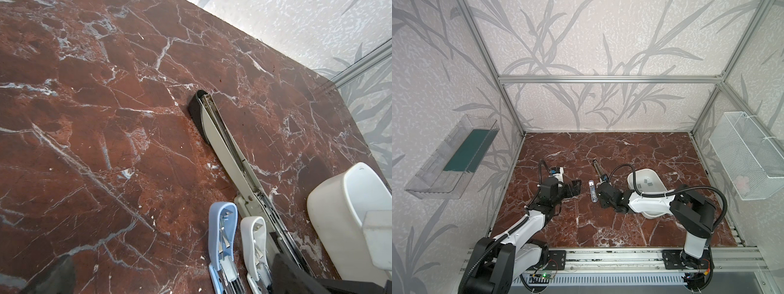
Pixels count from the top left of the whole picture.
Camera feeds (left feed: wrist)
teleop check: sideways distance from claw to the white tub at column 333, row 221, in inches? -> Should be 8.8 in right.
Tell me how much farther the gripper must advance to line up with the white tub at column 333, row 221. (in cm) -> 14.2 cm or so.
